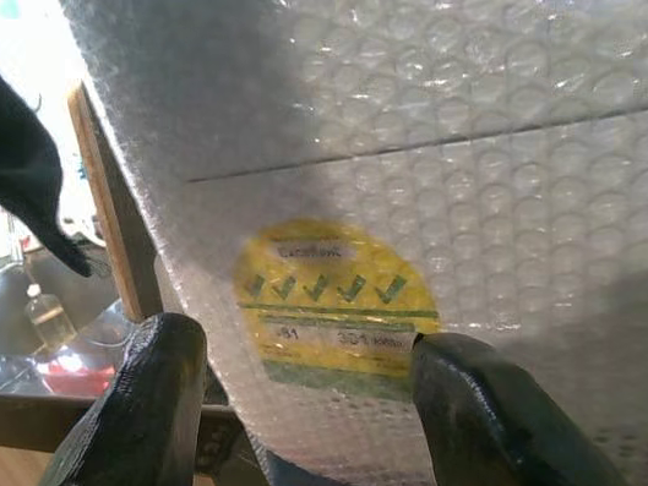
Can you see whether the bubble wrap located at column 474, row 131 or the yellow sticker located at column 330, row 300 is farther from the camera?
the yellow sticker
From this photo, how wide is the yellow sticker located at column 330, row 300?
79 mm
